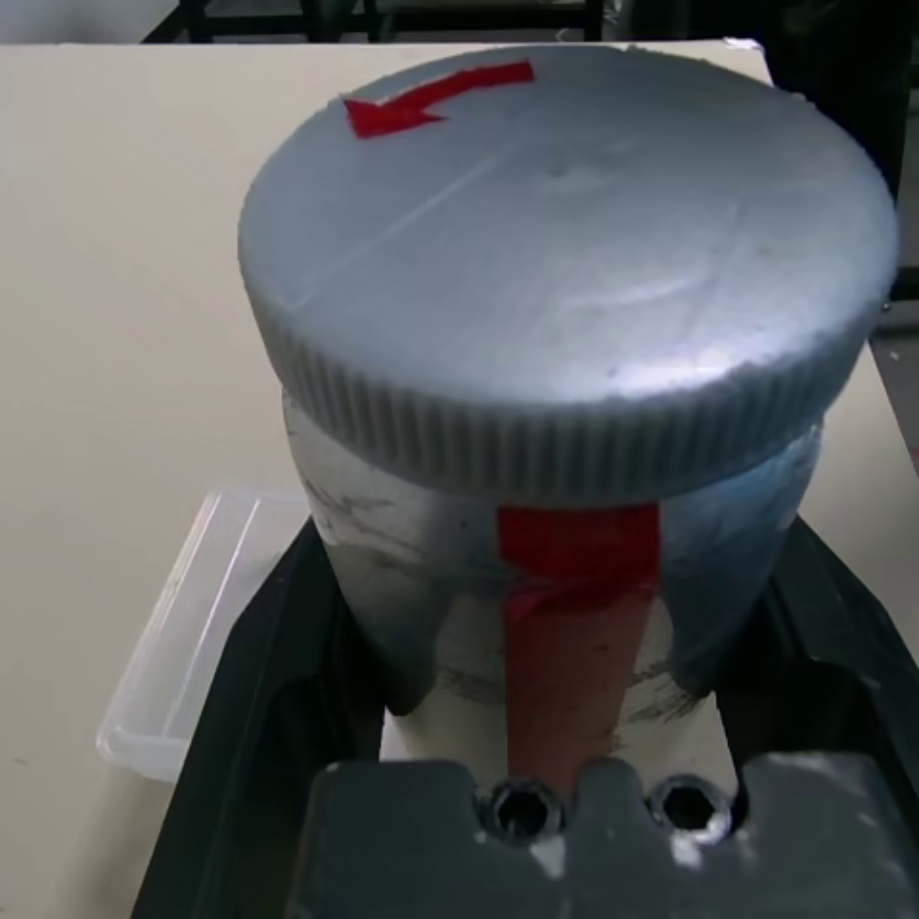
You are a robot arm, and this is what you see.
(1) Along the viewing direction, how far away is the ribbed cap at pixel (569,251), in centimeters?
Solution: 5.8
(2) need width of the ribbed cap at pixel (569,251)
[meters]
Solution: 0.051
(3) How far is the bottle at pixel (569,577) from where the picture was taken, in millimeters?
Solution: 64
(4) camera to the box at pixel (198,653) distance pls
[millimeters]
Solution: 233
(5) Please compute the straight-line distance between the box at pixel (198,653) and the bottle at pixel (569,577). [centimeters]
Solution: 20.0
